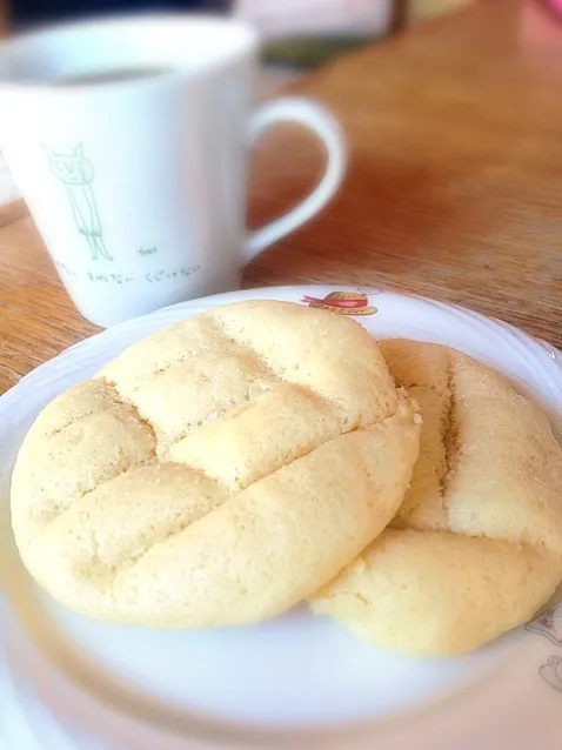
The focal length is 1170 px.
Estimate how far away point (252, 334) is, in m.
0.34
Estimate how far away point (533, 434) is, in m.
0.32
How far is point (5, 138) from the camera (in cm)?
36.5
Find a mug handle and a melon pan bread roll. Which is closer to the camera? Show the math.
Mug handle: pixel (328, 179), depth ≈ 41.0 cm
Melon pan bread roll: pixel (216, 468), depth ≈ 29.9 cm
Depths: 29.9 < 41.0
Answer: melon pan bread roll
